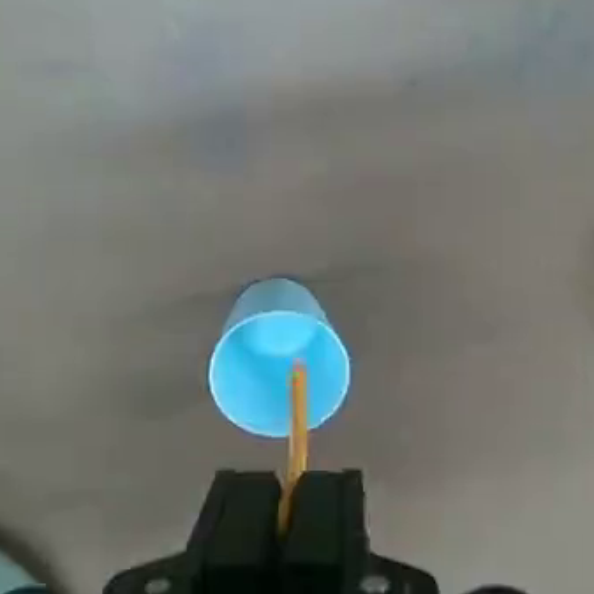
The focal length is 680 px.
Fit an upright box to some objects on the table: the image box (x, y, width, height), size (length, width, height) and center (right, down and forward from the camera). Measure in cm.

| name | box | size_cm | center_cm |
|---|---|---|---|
| blue cup | [208, 278, 143, 159] | [7.7, 7.4, 7.6] | [-1.3, 2.9, 41.3] |

